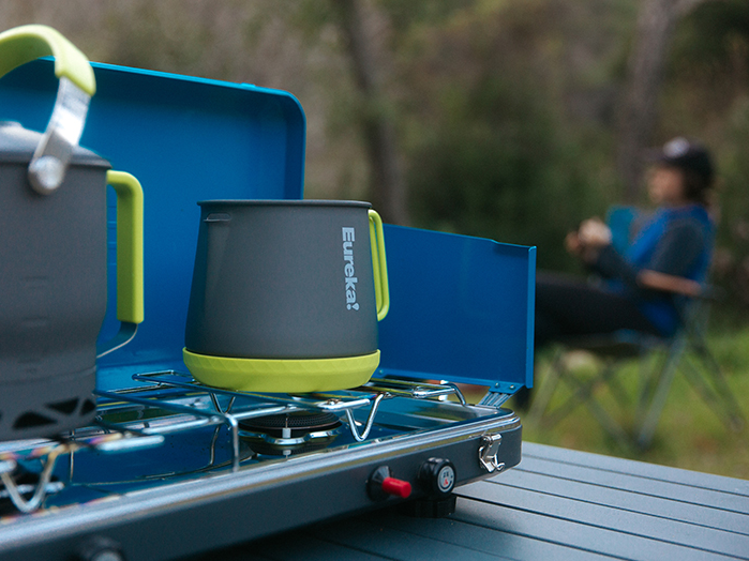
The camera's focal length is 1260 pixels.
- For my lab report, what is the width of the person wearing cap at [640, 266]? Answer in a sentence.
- The width of the person wearing cap at [640, 266] is 0.45 metres.
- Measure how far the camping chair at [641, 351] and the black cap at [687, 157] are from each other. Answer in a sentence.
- Measured point to point, the camping chair at [641, 351] and the black cap at [687, 157] are 0.77 metres apart.
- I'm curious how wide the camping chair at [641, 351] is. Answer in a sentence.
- Side to side, the width of the camping chair at [641, 351] is about 0.82 metres.
